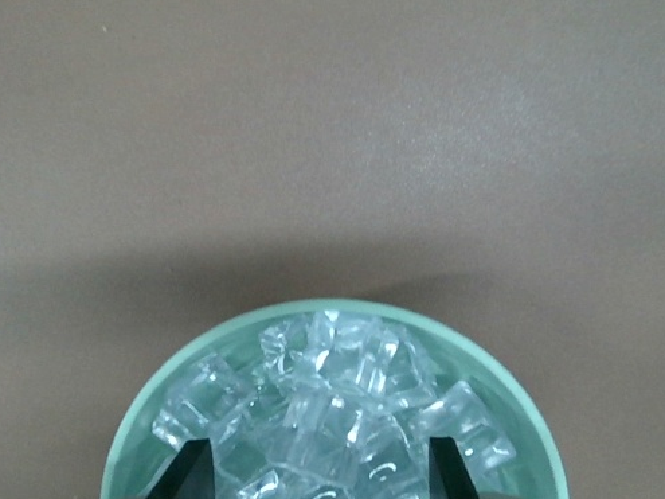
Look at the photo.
estimated depth of the spot at pixel (63, 322): 201mm
est. distance the spot at pixel (433, 188) to the spot at pixel (598, 336): 83mm
camera-to-spot at pixel (465, 27) distance: 184mm
depth of the spot at pixel (329, 10): 186mm
est. distance the spot at pixel (87, 299) to the spot at pixel (113, 269): 15mm
